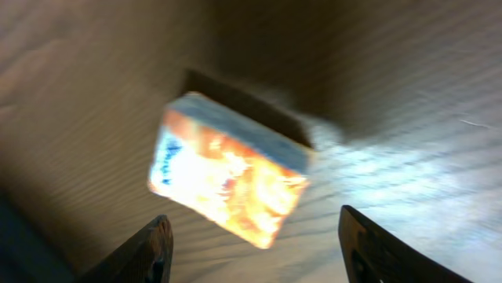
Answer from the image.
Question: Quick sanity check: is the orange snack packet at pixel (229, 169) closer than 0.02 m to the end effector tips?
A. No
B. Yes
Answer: A.

